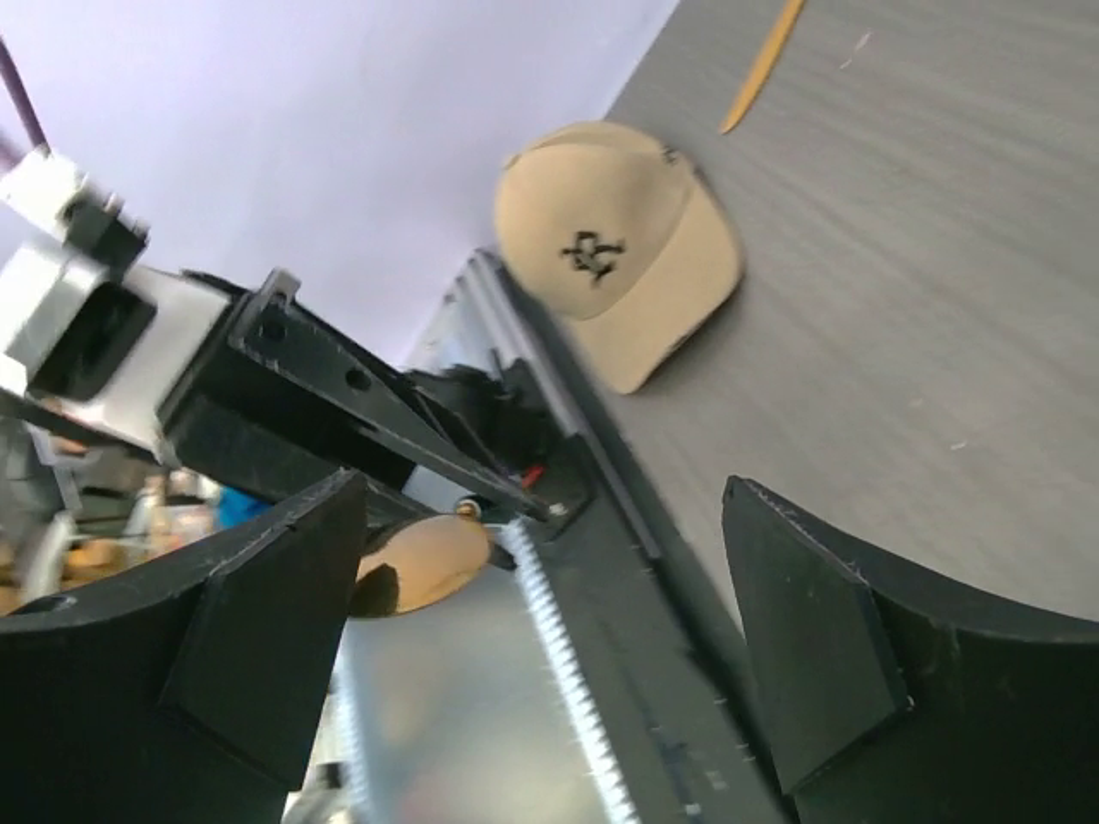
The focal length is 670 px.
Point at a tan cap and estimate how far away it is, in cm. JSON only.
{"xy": [612, 232], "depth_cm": 53.7}
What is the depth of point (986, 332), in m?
0.365
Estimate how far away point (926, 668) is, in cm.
6.9
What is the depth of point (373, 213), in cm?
76.8
